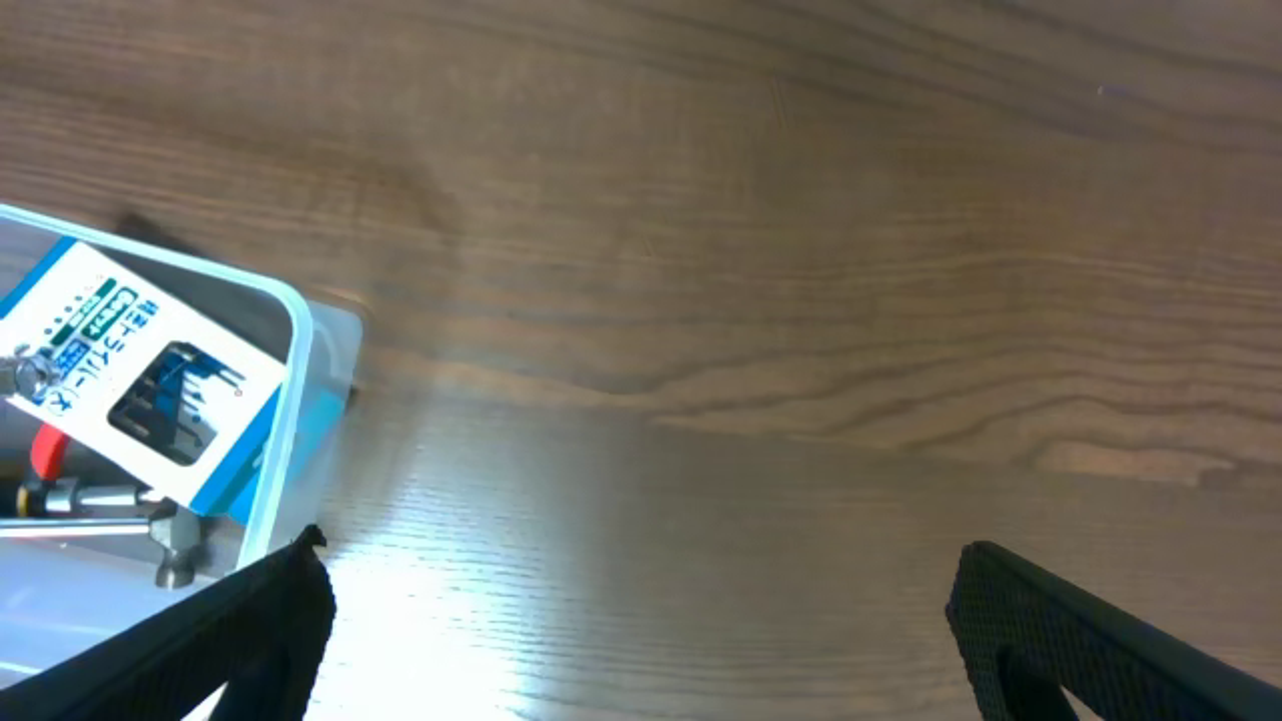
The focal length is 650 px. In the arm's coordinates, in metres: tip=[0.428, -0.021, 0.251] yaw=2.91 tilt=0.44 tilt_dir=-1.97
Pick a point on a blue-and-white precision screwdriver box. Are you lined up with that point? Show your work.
Blue-and-white precision screwdriver box: pixel (163, 391)
Going straight down, the gripper lands at: (601, 424)
Gap right in the image ≈ -0.209 m
Gap up in the image ≈ 0.020 m
Image right, in the arm's axes = (cos(yaw), sin(yaw)) = (cos(2.91), sin(2.91)) = (-0.973, 0.230)
Image up, in the arm's axes = (-sin(yaw), cos(yaw)) = (-0.230, -0.973)
Move = gap right × image right + gap up × image up = -0.209 × (-0.973, 0.230) + 0.020 × (-0.230, -0.973) = (0.199, -0.068) m
Target = tip + move = (0.428, -0.021) + (0.199, -0.068) = (0.627, -0.089) m
Length of the move = √(0.199² + (-0.068)²) = 0.210 m
Lined up (within 0.02 m)? 0.210 ≥ 0.02, so no
